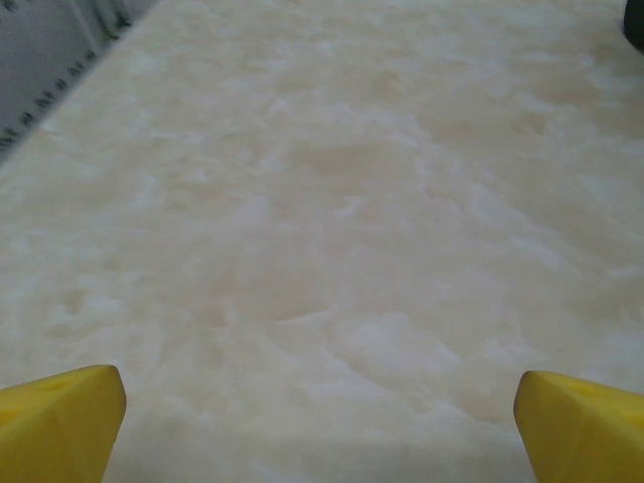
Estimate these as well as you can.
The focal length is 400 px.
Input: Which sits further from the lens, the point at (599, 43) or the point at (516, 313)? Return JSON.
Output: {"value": "point at (599, 43)"}
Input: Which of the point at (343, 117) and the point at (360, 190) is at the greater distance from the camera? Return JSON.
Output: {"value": "point at (343, 117)"}
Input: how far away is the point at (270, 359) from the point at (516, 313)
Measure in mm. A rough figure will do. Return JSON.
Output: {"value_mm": 97}
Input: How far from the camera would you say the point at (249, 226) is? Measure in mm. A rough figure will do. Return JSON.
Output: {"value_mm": 196}
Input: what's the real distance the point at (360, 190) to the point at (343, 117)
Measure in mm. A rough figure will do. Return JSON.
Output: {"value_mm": 66}
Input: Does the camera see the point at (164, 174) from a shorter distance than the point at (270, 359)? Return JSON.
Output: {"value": false}
